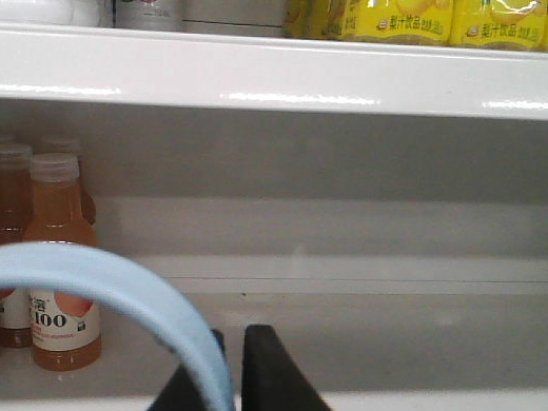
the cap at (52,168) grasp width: 2.5 cm.
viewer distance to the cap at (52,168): 44.9 cm.
